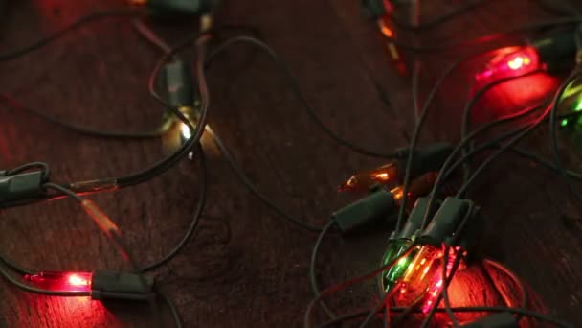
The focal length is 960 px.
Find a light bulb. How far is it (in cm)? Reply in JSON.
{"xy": [61, 281], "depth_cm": 30.1}
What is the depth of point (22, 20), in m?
0.367
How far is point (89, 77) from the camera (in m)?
0.351
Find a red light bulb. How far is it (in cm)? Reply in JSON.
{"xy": [510, 63], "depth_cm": 34.0}
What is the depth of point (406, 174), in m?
0.310
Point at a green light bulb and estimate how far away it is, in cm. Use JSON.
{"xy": [398, 266], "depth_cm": 29.1}
